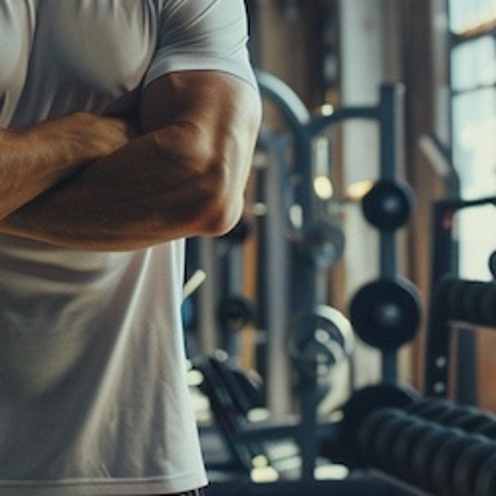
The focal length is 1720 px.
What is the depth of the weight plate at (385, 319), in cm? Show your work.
Edge pixels: (384, 276), (384, 352)
Physical span ≈ 23.1 cm
Span in the image = 352 - 276 = 76 px
Distance = focal length × physical span / span in the image = 1720 × 23.1 / 76 = 522.8 cm
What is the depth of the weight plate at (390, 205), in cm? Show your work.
Edge pixels: (386, 178), (386, 232)
Physical span ≈ 17.1 cm
Span in the image = 232 - 178 = 54 px
Distance = focal length × physical span / span in the image = 1720 × 17.1 / 54 = 544.7 cm
